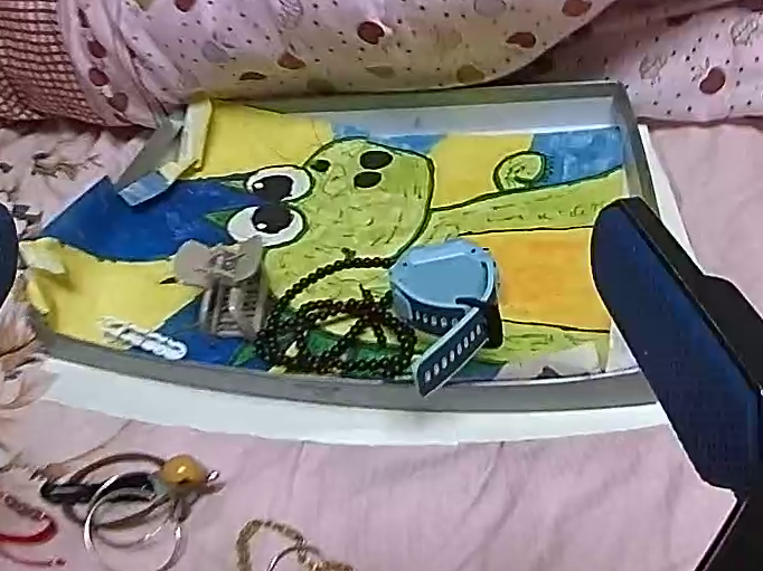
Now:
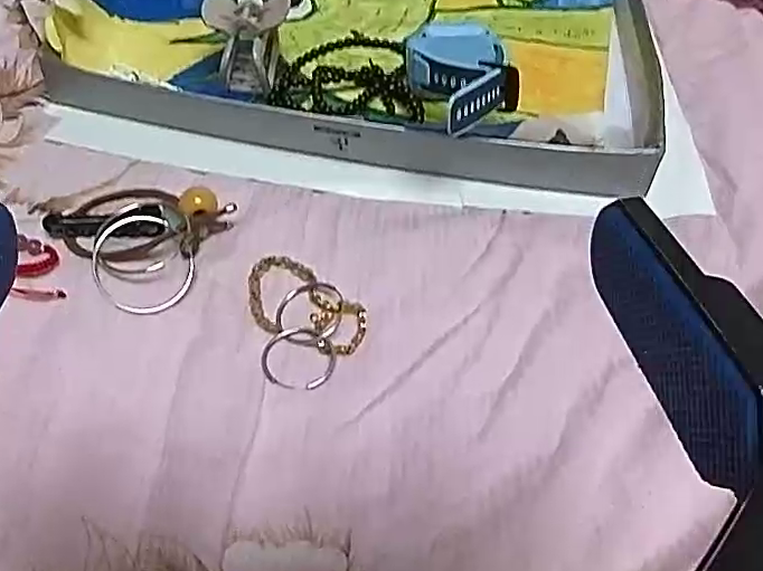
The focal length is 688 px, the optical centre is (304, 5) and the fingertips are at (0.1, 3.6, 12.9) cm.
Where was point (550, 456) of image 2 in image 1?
out of view
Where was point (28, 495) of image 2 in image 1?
out of view
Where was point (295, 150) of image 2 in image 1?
[284, 399]
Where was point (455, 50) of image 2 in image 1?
[437, 282]
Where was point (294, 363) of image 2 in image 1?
out of view
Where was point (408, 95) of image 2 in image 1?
[398, 325]
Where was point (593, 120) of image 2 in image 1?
[584, 351]
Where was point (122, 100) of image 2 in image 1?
[111, 360]
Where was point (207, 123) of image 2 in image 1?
[196, 379]
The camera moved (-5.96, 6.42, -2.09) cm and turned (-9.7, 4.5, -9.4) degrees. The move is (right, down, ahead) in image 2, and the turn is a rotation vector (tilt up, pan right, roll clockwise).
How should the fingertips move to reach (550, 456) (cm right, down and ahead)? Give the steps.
Match in image 1: out of view, so can't triangulate
Estimated depth ≈ 20.0 cm
Right of the camera ≈ 9.0 cm
Down from the camera ≈ 16.5 cm
Offset = (right, down, depth) − fingertips = (9.0, 16.5, 20.0) − (0.1, 3.6, 12.9) = (8.9, 12.9, 7.1) cm
Between the fingers? no
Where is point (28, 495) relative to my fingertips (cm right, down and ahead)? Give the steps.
Match in image 1: out of view, so can't triangulate
Estimated depth ≈ 18.7 cm
Right of the camera ≈ -10.0 cm
Down from the camera ≈ 17.7 cm
Offset = (right, down, depth) − fingertips = (-10.0, 17.7, 18.7) − (0.1, 3.6, 12.9) = (-10.1, 14.1, 5.8) cm
Between the fingers? no
